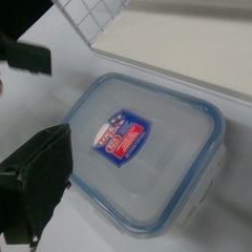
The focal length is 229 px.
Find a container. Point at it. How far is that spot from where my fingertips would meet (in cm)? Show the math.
Where the fingertips would meet: at (160, 139), depth ≈ 11.2 cm
Container: at (146, 152), depth ≈ 14.3 cm
Forward = object depth − fingertip depth = 14.3 − 11.2 = 3.1 cm
Right of the fingertips ≈ -0.6 cm
Down from the fingertips ≈ 1.0 cm
Total distance = √(forward² + right² + down²) = √(3.1² + (-0.6)² + 1.0²) = 3.3 cm
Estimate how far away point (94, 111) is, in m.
0.182
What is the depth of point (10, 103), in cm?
34.2
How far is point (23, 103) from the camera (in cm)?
32.7
